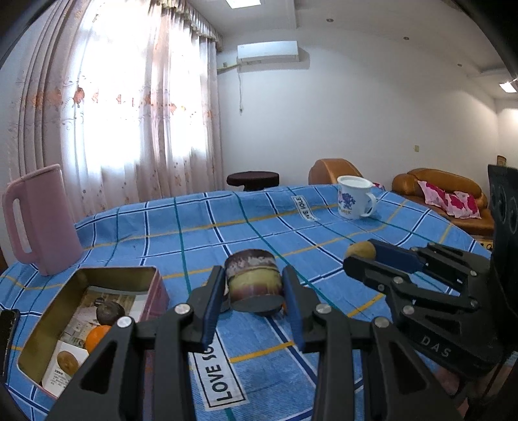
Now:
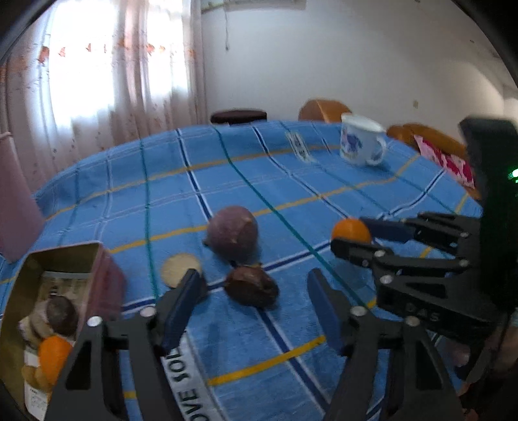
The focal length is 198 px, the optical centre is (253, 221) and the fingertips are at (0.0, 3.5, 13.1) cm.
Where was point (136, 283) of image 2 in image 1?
[176, 300]
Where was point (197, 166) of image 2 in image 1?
[221, 224]
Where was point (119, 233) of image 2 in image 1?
[161, 267]
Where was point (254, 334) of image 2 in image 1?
[263, 331]
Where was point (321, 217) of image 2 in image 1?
[317, 260]
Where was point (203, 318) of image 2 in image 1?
[227, 321]
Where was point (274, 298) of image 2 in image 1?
[278, 309]
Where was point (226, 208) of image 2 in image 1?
[245, 250]
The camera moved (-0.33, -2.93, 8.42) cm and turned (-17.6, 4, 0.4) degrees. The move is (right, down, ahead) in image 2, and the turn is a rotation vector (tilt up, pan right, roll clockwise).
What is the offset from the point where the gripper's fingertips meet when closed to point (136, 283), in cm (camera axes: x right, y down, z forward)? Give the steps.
Same point in image 1: (176, 300)
Lens distortion: large, but it has little effect on this depth
Without the rotation = (176, 300) rotated by (17.6, -4, -0.4) degrees = (166, 237)
Shift in y = 237 - 283 = -46 px
Pixels from centre = 237 - 221 = 16 px
Depth = (focal length * move down - pixels from centre * move ahead) / shift = (198 * (-2.93) - 16 * 8.42) / (-46) = (-580.14 - 134.72) / (-46) = -714.86 / (-46) = 15.5 cm
Right of the camera ~ -10.9 cm
Down from the camera ~ 5.7 cm
Offset = (right, down, depth) - fingertips = (-10.9, 5.7, 15.5) - (0.0, 3.5, 13.1) = (-10.9, 2.2, 2.4) cm
Would closing now pinch that exact spot? no
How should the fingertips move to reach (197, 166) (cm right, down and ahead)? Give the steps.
Same point in image 1: (221, 224)
Lens distortion: small
Without the rotation = (221, 224) rotated by (17.6, -4, -0.4) degrees = (205, 161)
Shift in x = 205 - 197 = 8 px, too small to triangulate
Depth by eye ~ 33.6 cm
Right of the camera ~ -10.0 cm
Down from the camera ~ -9.8 cm
Offset = (right, down, depth) - fingertips = (-10.0, -9.8, 33.6) - (0.0, 3.5, 13.1) = (-10.0, -13.3, 20.5) cm
Would closing now pinch that exact spot? no
